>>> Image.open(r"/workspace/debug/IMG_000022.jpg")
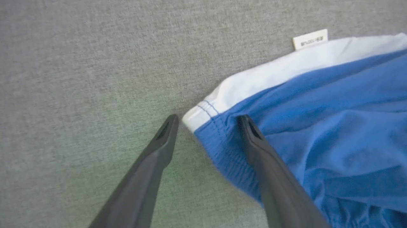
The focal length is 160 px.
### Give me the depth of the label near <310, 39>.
Roughly 101 millimeters from the viewpoint.

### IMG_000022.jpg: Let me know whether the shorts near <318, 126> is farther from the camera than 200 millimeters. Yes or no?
No

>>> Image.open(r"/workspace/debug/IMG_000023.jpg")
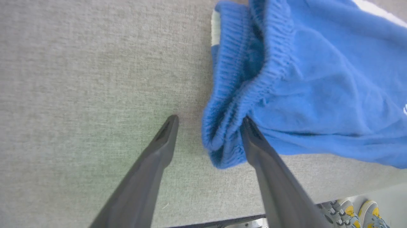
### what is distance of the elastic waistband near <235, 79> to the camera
The elastic waistband near <235, 79> sits about 96 millimeters away.

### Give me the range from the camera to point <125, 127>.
102 millimeters or so.

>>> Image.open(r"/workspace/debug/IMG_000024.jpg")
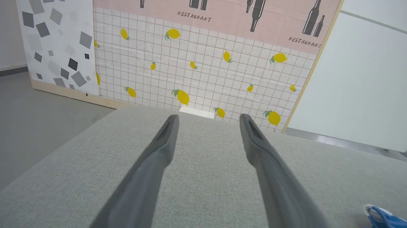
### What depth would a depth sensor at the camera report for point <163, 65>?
Maybe 896 millimeters.

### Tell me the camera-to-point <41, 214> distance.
The depth is 176 millimeters.

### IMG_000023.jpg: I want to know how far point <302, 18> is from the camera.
Depth: 108 millimeters.

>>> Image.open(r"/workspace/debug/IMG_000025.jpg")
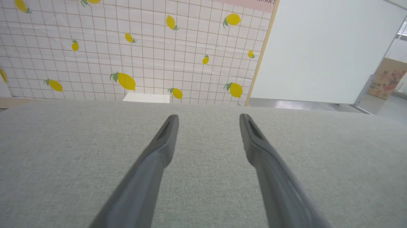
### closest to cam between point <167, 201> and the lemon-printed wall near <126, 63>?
That would be point <167, 201>.

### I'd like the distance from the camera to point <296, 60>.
Estimated at 1045 millimeters.

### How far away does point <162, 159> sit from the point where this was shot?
About 78 millimeters.

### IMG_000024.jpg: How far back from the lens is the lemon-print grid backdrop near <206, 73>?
Close to 891 millimeters.

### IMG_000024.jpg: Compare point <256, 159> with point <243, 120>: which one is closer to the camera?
The closer one is point <256, 159>.

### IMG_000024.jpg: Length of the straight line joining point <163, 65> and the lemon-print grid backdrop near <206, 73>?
It's about 251 millimeters.

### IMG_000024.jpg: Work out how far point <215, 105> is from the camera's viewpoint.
I'd say 964 millimeters.

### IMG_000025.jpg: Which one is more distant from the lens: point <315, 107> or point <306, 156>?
Point <315, 107> is farther.

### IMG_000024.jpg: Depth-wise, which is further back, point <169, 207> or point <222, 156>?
That's point <222, 156>.

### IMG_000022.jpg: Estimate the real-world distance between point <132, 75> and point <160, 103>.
Around 24 millimeters.

